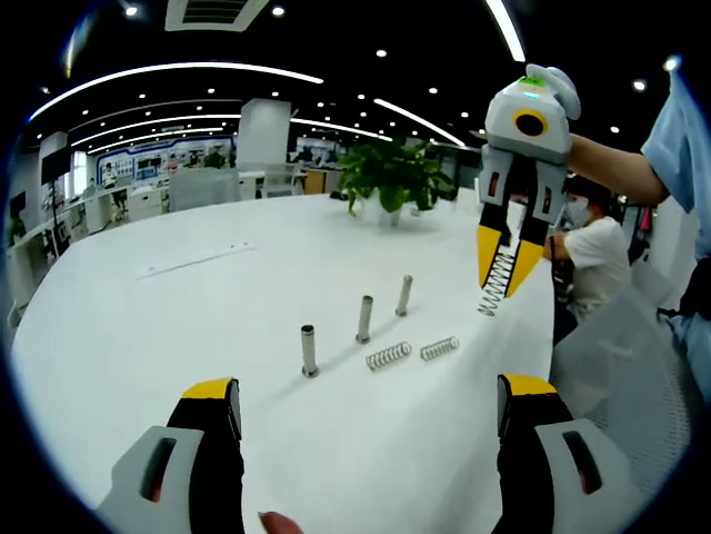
From where the picture was taken, the pins @ (364,320) is about 25.5 cm away.
distance from the point at (478,135) to the pins @ (364,320) is roughly 643.7 cm
The estimated depth of the point at (478,135) from the camera is 480.8 cm.
Of the point at (293,155) and the point at (486,145), the shallower in depth is the point at (486,145).
